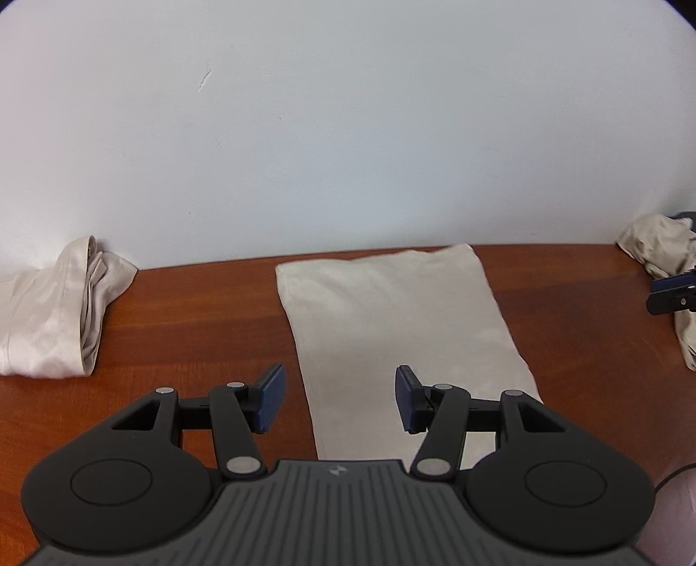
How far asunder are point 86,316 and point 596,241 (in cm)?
98.8

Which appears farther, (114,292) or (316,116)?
(114,292)

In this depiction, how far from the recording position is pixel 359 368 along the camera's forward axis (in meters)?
0.337

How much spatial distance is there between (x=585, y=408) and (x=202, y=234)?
570 millimetres

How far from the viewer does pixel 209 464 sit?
257mm

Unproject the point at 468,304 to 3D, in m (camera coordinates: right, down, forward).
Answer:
(0.164, 0.017, 0.405)

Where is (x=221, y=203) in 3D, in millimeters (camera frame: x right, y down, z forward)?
(-162, -116, 391)

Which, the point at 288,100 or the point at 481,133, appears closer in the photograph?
the point at 288,100

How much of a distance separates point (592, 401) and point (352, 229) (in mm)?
422

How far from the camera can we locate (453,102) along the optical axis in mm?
338

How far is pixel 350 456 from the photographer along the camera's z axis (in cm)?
27.2

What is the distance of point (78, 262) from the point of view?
12.66 inches

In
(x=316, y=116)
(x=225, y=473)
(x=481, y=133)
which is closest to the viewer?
(x=225, y=473)

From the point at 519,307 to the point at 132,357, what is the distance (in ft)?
1.711

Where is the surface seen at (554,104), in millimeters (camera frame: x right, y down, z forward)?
(310, -278, 341)

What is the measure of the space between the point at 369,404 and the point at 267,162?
301 mm

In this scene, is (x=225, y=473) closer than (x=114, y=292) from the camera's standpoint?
Yes

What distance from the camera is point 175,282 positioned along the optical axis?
1.334 feet

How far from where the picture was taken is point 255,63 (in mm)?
271

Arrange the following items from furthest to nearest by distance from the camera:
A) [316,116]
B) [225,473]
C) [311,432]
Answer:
[316,116] → [311,432] → [225,473]

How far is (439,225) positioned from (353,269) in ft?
0.552

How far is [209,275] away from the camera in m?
0.418

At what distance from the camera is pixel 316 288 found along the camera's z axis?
39.8 cm
